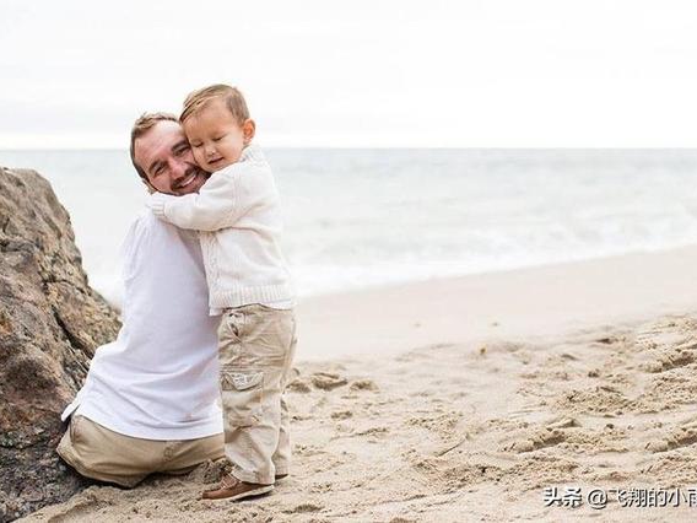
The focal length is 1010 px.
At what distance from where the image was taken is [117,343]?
3.68 meters

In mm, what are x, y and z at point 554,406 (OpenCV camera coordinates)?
(937, 663, 4616)

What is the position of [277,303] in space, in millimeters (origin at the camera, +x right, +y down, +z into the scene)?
(-246, 147, 3528)

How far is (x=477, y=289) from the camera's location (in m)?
9.33

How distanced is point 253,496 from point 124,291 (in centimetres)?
90

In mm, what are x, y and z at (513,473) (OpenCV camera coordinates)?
(607, 779, 3726)

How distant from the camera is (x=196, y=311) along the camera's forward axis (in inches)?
144

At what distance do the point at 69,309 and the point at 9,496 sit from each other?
877 mm

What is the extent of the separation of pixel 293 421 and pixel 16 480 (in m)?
1.54

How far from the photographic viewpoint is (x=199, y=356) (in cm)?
367

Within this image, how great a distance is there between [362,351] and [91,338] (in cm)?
263

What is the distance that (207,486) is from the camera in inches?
146

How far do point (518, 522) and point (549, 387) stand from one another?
76.5 inches

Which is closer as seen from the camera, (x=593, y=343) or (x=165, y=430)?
(x=165, y=430)

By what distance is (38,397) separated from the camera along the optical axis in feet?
12.0

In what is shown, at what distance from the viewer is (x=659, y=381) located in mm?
4764

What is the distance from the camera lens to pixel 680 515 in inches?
120

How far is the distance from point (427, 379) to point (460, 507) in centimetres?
215

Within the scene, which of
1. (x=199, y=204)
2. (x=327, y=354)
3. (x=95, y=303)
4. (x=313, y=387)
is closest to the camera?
(x=199, y=204)

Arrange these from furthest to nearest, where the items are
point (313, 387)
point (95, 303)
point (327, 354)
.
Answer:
point (327, 354) → point (313, 387) → point (95, 303)

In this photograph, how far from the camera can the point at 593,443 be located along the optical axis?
3.98 m

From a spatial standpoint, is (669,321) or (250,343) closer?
(250,343)

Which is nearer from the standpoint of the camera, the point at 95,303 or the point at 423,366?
the point at 95,303
